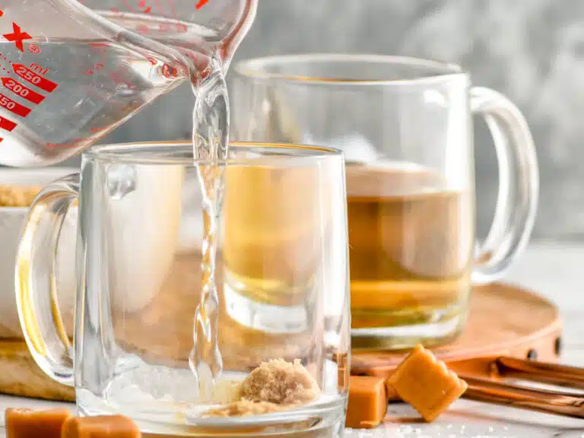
### Checking: how far is the clear glass mug at (166, 293) from my camera right now? Answer in millimeters. Reply in plain English.
It's roughly 552 mm from the lens.

### If I'm looking through this camera, how far away is pixel (13, 153)? Answer in millimeters. Reply in plain English.
That's 597 mm.

### Taking 1000 mm as the threshold, is pixel (319, 265) beyond it from the camera?
No.

### Please give distance of the clear glass mug at (166, 293) from pixel (13, 153). Answer in millimeters. Reply in plain English.
It's about 82 mm.

### Say the depth of pixel (320, 437). Answer in millimeters. Reply in plain English.
It's roughly 571 mm from the lens.

### Tell me the distance from the viewpoint to pixel (134, 219). Answer in millimeters. Reply in plain English.
About 560 mm.

